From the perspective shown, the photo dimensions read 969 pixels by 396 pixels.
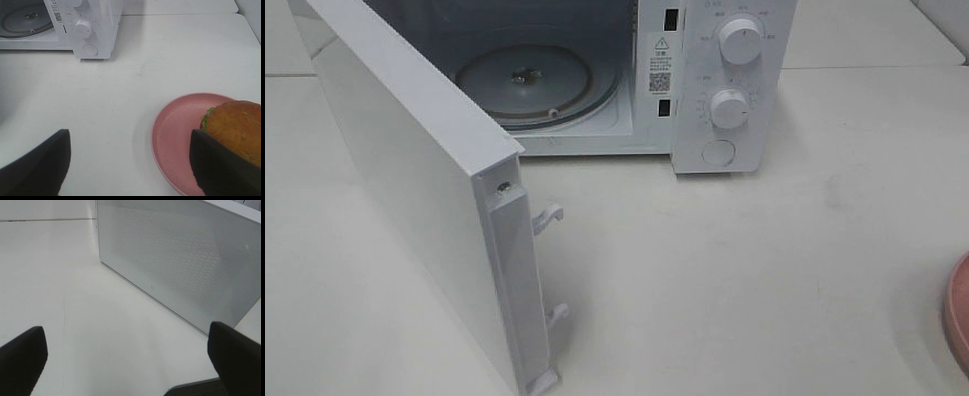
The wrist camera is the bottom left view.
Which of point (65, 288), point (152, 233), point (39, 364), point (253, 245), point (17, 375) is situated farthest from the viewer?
point (65, 288)

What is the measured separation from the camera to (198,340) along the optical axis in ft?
1.345

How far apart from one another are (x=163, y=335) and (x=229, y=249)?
0.212 m

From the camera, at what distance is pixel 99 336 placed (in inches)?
15.91

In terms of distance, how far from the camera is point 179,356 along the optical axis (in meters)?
0.385

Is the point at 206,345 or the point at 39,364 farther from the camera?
the point at 206,345

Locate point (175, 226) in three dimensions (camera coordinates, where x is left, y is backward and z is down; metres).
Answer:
(-0.072, -0.320, -0.099)

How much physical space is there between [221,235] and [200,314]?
0.548 ft

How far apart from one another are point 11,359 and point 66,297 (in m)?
0.391

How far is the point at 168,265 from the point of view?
376mm

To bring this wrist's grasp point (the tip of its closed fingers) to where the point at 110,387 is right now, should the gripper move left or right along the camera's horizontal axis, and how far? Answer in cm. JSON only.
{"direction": "left", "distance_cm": 3.3}

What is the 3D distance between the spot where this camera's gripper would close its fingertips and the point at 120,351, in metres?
0.279

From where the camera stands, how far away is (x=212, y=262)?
0.307m

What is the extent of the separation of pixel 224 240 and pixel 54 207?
65.8 centimetres

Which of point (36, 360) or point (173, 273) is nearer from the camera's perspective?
point (36, 360)

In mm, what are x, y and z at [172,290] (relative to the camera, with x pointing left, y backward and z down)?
(-86, -409, 3)

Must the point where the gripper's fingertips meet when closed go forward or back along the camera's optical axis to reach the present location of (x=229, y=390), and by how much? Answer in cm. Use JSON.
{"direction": "back", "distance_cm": 1.9}

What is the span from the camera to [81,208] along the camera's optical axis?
2.451 ft

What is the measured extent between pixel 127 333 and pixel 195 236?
22.5 cm

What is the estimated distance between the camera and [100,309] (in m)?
0.449

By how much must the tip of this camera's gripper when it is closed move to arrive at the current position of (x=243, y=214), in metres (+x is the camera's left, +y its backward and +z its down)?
(-0.139, -0.127, -0.122)

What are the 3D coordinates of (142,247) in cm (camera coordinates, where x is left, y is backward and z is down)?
(-2.5, -39.8, -8.2)

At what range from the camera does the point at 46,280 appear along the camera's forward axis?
49.8cm

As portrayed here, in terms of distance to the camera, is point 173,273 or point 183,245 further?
point 173,273

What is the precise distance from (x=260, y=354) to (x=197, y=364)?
32.4 cm

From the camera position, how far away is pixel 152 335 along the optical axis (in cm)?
41.3

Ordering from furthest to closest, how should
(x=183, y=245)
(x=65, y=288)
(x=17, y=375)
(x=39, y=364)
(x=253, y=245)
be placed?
(x=65, y=288), (x=183, y=245), (x=253, y=245), (x=39, y=364), (x=17, y=375)
